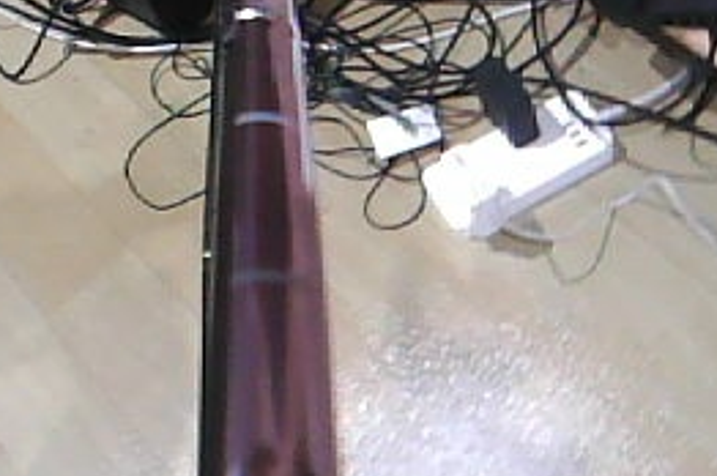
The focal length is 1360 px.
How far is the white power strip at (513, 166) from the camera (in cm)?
136.0
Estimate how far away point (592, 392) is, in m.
1.282
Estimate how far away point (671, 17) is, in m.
1.297
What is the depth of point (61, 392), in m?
1.461
